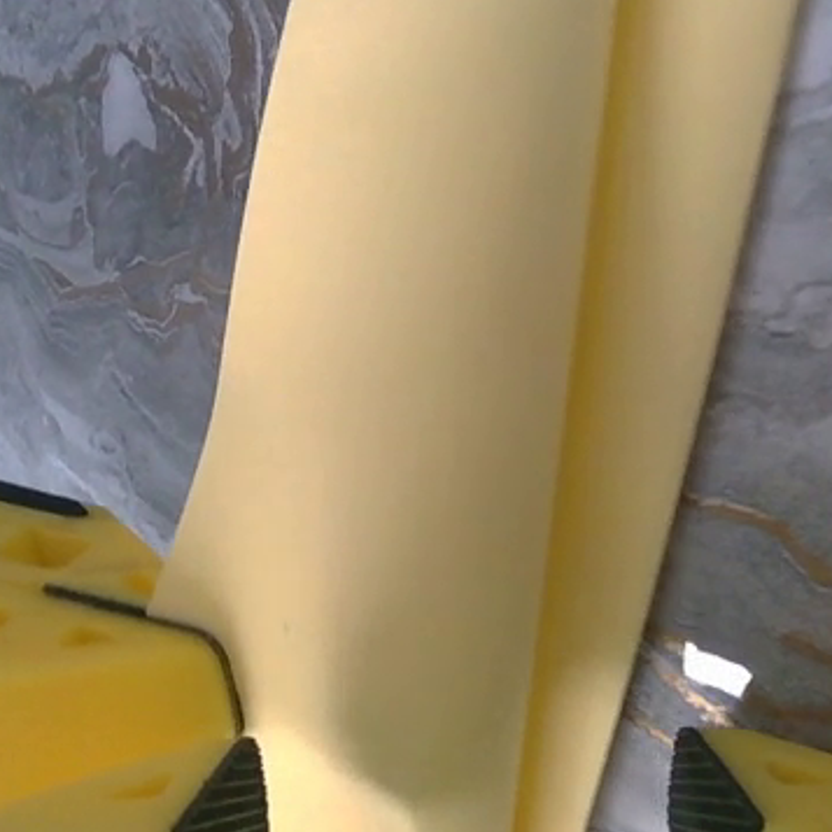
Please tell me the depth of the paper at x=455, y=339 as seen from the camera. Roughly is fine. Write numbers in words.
nine centimetres

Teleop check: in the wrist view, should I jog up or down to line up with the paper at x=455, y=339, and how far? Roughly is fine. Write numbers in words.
up four centimetres

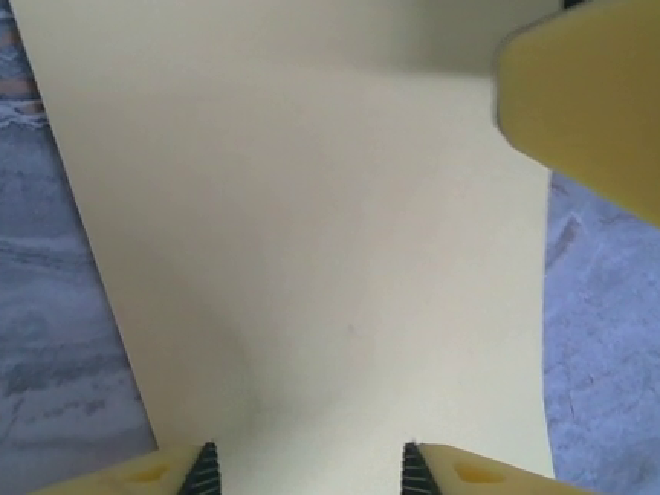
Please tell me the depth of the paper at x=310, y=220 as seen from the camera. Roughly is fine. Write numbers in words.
eleven centimetres

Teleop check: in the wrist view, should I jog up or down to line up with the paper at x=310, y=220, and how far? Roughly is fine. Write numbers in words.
up three centimetres

